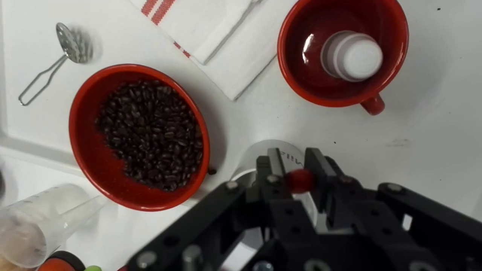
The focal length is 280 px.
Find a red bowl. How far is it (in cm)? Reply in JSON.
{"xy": [141, 198], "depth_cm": 32.2}
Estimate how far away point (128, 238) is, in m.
0.40
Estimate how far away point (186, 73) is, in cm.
31.8
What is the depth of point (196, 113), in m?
0.27
